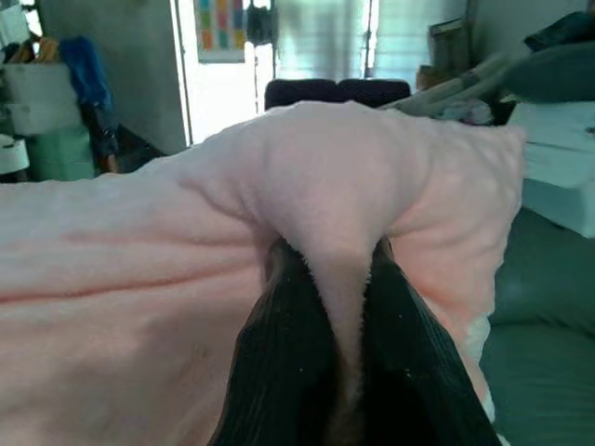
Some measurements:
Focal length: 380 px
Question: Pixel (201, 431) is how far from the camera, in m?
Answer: From the lens, pixel (201, 431) is about 0.086 meters away.

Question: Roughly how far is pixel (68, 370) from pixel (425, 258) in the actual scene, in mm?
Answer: Between pixel (68, 370) and pixel (425, 258), the distance is 102 millimeters.

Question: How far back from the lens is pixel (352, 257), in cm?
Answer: Pixel (352, 257) is at a depth of 6.8 centimeters.

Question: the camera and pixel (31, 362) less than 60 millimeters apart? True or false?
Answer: False

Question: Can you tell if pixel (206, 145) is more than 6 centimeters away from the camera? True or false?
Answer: True

